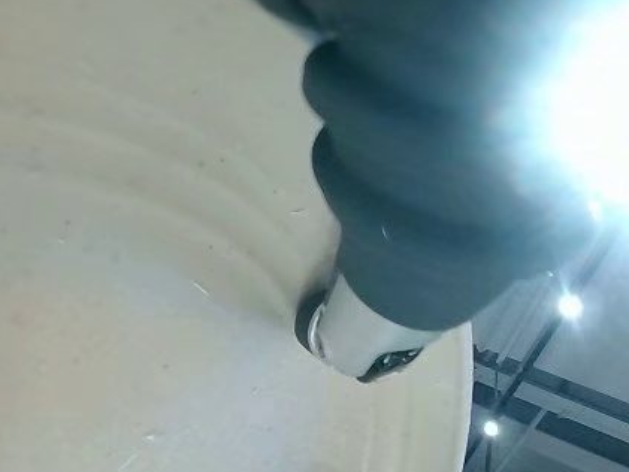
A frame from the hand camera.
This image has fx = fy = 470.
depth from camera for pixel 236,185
roughly 0.114 metres
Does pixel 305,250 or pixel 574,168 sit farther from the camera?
pixel 305,250
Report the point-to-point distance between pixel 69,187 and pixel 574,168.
roughly 0.098 metres
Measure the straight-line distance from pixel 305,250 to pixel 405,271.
roughly 0.046 metres
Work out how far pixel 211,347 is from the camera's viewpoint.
roughly 0.126 metres
